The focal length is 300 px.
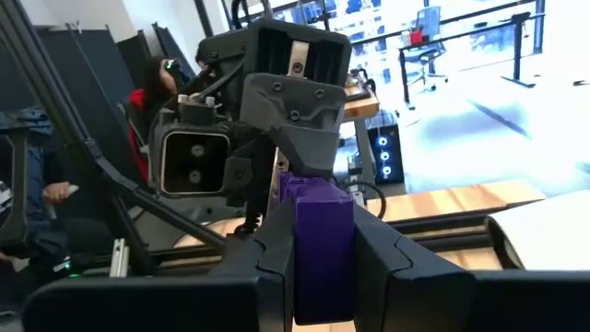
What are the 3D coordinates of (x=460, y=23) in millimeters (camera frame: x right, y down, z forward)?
(2040, -1702, 3624)

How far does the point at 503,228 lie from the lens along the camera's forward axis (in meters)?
0.30

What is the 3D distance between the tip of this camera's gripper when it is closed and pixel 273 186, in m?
0.09

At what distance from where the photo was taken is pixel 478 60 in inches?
147.79

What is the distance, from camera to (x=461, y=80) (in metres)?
3.83

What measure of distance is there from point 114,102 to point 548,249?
3.39 meters

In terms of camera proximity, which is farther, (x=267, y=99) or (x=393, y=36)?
(x=393, y=36)

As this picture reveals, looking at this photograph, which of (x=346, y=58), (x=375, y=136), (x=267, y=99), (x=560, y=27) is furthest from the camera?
(x=560, y=27)

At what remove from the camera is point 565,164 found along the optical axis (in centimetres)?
200.5

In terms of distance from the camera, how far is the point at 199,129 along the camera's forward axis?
7.69 inches

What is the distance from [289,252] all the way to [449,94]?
4418 millimetres

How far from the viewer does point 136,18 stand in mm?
3430

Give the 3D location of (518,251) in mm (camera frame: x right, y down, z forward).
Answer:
(217, 85, 286)

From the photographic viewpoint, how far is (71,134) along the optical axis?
0.48m

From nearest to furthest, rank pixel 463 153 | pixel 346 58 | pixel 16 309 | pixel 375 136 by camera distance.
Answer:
pixel 346 58, pixel 16 309, pixel 375 136, pixel 463 153

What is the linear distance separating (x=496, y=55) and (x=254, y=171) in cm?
455.2

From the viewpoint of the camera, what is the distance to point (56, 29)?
100.71 inches

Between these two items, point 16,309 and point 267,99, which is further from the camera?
point 16,309

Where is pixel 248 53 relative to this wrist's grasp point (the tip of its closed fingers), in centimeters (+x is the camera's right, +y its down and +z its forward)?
(-3.6, -8.1, 6.1)

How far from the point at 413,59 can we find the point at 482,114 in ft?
3.87

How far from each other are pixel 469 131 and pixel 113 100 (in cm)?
343.8

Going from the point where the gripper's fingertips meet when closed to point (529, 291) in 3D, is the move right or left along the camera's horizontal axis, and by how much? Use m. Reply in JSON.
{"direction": "right", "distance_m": 0.017}

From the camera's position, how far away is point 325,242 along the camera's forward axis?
0.08 m

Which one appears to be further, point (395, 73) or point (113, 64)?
point (395, 73)

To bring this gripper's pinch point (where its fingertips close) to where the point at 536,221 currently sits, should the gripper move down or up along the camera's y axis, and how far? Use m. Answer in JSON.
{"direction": "down", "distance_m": 0.039}

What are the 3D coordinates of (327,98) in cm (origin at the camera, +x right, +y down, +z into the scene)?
(1.9, -3.6, 16.9)

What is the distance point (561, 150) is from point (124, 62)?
4.10 meters
